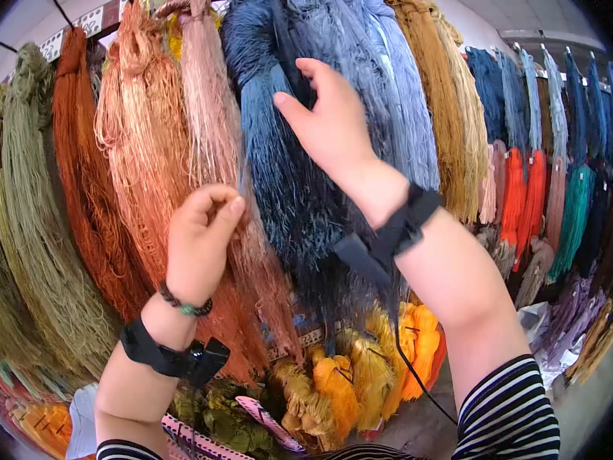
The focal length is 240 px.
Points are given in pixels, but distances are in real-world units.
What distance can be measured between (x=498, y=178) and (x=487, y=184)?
0.570ft

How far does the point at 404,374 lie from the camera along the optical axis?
2.011 ft

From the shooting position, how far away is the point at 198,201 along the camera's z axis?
20.5cm

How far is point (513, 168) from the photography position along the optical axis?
1.036 meters

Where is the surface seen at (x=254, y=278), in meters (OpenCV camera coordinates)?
(-0.077, 0.073, 0.342)

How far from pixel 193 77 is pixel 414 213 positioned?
309 millimetres

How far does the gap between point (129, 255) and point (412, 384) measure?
2.967 feet

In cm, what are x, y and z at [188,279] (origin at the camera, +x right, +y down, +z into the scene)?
(-10.9, 4.6, 19.7)

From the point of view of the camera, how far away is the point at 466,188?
42.7 centimetres

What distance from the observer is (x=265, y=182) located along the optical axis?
274 mm

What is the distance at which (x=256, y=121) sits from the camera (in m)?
0.245

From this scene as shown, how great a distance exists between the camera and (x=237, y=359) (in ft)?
1.254

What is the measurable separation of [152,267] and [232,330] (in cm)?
17.5

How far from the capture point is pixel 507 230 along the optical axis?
120.9cm

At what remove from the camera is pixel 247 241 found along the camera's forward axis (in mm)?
314

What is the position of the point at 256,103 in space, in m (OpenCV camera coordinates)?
(-0.056, -0.145, 0.237)

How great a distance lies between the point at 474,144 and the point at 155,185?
1.893 ft

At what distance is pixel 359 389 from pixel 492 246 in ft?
4.730
